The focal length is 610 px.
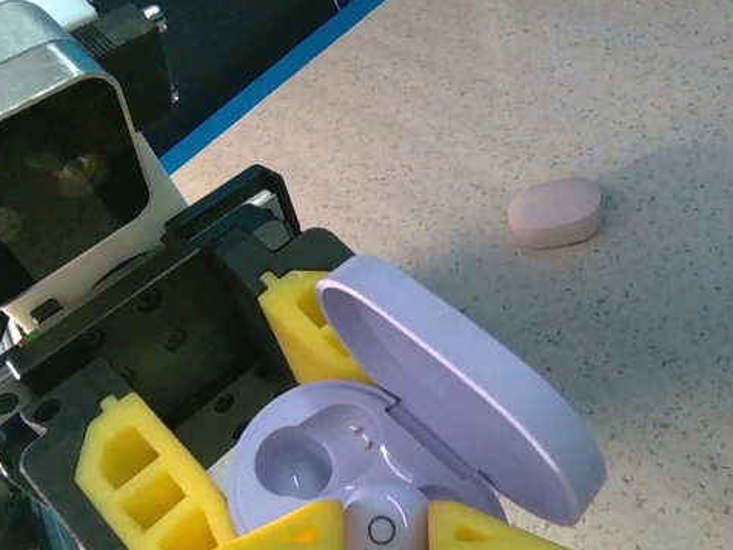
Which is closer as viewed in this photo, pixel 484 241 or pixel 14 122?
pixel 14 122

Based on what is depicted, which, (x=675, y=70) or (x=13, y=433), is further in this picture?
(x=675, y=70)

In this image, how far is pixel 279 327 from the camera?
5.61 inches

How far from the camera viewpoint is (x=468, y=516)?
0.081 m

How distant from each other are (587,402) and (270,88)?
527mm

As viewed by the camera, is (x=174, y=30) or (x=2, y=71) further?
(x=174, y=30)

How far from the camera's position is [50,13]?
118 mm

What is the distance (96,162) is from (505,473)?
9.3 centimetres

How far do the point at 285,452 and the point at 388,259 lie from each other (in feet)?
1.098

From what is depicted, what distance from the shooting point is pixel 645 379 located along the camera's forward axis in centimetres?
31.9

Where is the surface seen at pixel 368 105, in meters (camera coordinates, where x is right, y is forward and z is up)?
(0.003, 0.587, 0.161)

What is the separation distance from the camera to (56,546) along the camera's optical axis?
40.6 cm

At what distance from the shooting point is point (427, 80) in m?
0.574

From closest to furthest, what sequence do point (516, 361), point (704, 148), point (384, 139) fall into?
point (516, 361) → point (704, 148) → point (384, 139)

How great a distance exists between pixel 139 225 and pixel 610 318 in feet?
0.924

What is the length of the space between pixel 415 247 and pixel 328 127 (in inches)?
7.96

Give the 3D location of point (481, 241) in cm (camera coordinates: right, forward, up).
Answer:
(8.1, 42.7, 2.4)

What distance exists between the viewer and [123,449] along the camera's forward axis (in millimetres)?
124

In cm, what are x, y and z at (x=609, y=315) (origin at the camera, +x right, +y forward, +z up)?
(14.3, 35.2, -2.4)

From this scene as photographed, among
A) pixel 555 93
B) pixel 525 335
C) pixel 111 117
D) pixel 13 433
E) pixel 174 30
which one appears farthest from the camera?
pixel 174 30

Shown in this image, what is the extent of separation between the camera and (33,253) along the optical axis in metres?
0.116

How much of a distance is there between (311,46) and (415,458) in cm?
68.0

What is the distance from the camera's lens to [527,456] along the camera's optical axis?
0.087 metres
